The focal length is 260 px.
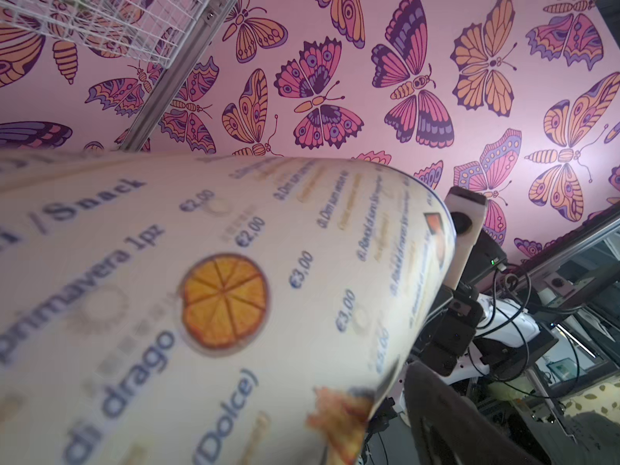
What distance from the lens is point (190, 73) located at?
0.612m

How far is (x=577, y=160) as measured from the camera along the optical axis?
27.50 inches

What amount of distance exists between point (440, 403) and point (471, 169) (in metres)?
0.761

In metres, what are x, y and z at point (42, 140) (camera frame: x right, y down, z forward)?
(-0.462, -0.148, 0.412)

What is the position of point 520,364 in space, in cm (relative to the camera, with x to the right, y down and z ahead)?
(37.5, 22.1, 50.4)

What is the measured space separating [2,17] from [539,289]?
3.933ft

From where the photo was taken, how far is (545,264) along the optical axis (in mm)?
778

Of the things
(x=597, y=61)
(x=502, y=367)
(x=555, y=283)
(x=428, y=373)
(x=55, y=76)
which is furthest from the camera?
(x=555, y=283)

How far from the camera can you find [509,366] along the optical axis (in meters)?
0.509

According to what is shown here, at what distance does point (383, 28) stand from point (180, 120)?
530mm

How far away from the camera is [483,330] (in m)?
0.460

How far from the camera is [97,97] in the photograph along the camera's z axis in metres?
0.460

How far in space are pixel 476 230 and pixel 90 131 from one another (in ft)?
2.252

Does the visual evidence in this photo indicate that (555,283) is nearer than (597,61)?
No

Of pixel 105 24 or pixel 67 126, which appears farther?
pixel 67 126

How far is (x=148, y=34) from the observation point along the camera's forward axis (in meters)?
0.458

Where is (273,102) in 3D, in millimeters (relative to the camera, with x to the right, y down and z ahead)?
(-94, -304, 638)

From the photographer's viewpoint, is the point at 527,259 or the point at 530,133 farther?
the point at 527,259

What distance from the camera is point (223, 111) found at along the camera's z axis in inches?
25.46

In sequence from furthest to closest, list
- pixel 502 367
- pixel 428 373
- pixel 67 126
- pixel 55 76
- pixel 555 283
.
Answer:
pixel 555 283, pixel 502 367, pixel 67 126, pixel 55 76, pixel 428 373

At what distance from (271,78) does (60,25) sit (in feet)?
1.303

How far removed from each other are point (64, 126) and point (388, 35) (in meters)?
0.678

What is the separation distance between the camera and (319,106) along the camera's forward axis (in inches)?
25.34
